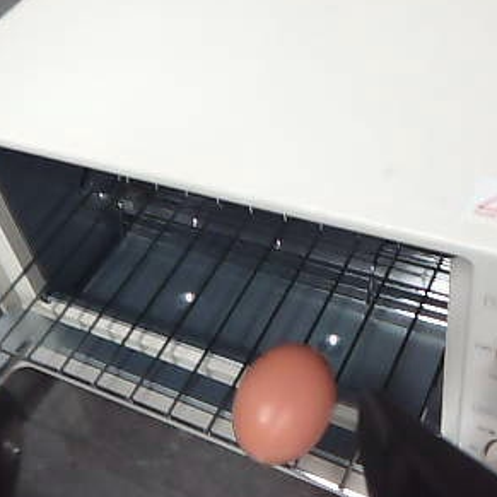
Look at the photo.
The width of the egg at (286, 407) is 4.6 centimeters.
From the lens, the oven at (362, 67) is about 34.5 centimeters away.
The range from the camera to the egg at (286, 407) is 33.8 centimeters.
